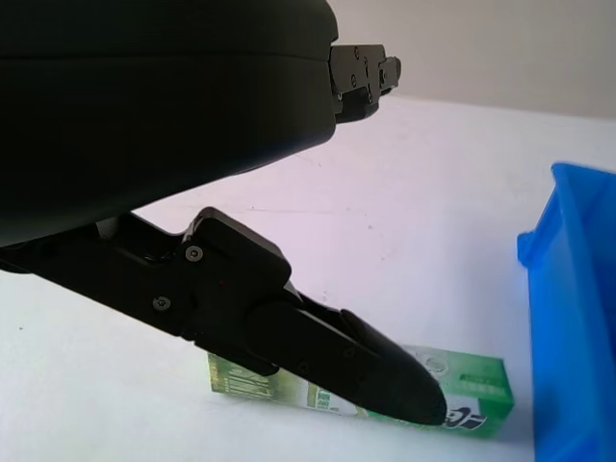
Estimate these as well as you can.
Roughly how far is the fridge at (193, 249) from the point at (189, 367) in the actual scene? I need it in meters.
This photo doesn't show any fridge.

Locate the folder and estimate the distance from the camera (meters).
I can't tell, because I don't see any folder.

